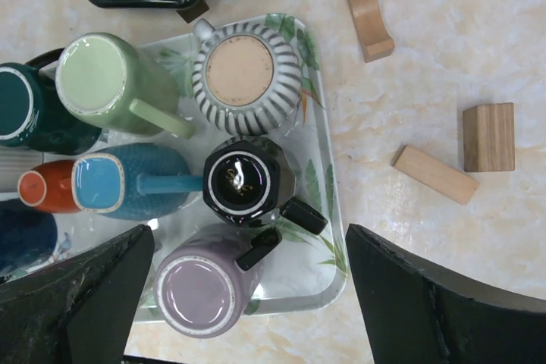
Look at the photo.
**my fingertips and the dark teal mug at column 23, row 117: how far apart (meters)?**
0.280 meters

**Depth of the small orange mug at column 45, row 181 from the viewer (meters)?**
0.340 meters

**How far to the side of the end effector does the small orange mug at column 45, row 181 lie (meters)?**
left: 0.217 meters

